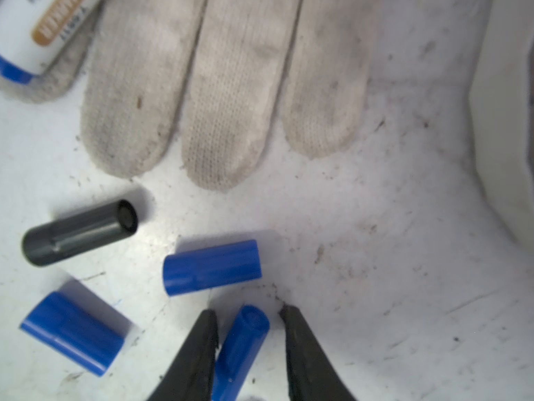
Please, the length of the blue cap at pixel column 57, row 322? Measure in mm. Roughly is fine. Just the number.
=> 34
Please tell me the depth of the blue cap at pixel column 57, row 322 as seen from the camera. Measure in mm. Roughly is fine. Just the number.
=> 86
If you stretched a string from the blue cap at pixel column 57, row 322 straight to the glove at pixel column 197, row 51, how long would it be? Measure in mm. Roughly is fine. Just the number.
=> 103
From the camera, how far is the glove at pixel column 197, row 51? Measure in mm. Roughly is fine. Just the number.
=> 73
